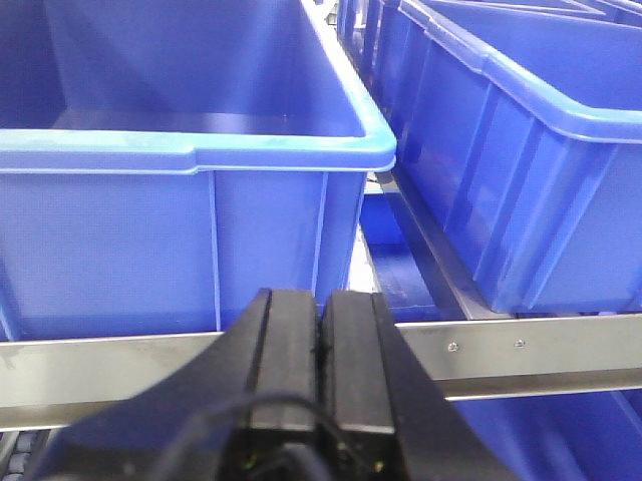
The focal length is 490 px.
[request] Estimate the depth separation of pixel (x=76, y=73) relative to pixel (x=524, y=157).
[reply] 332 mm
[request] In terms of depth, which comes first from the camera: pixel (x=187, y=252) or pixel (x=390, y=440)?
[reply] pixel (x=390, y=440)
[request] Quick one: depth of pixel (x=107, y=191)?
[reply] 272 mm
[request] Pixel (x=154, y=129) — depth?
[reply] 658 mm
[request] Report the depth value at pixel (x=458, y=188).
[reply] 425 mm
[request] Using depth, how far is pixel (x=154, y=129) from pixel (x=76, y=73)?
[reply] 129 mm
